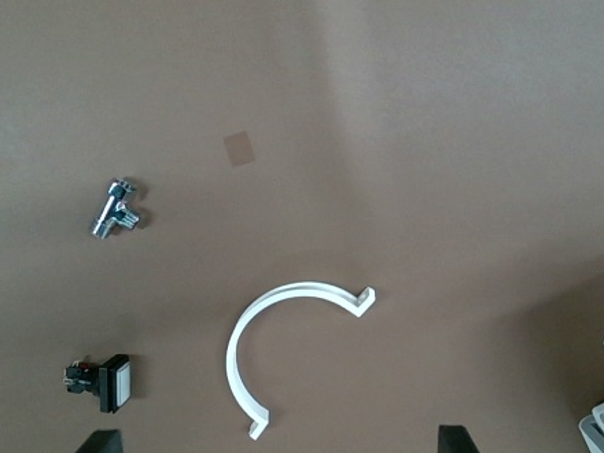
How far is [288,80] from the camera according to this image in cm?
50.2

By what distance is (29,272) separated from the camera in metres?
0.54

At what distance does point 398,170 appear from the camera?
1.701 feet

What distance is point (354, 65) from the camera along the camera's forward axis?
50.0 cm

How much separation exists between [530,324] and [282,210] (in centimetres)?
28.7

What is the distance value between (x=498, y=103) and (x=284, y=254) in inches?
10.01

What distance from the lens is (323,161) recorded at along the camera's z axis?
1.694ft

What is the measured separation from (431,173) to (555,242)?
0.485ft

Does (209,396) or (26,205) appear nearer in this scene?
(26,205)

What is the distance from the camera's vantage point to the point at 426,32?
19.46 inches

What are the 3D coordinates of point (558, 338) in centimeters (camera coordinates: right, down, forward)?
(27.2, 11.9, 55.3)

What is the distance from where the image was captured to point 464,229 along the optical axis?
20.86 inches

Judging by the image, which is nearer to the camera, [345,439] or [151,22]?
[151,22]

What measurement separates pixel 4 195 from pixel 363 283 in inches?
14.25

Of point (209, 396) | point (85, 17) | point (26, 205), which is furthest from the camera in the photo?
point (209, 396)

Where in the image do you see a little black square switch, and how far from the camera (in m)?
(103, 379), 0.534 m

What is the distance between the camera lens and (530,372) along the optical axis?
0.56 m

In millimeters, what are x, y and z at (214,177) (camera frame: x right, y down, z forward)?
(-84, -47, 519)
